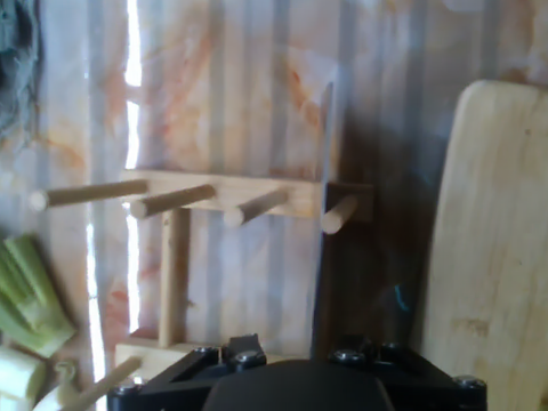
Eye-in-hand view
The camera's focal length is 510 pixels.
Of point 106,58 and point 482,296, which sits deeper in the scene?
point 106,58
For the log: distance between point 106,58 and point 482,296? Answer in cm.
26.8 centimetres
How far apart, point to point, are point 360,297 and point 341,164? Answer in cm.
8.1 centimetres
Give me the depth of point 536,391. Answer in cm.
27.6 centimetres
Along the viewing direction, how far away is point 360,297? Answer in cm.
31.2 centimetres
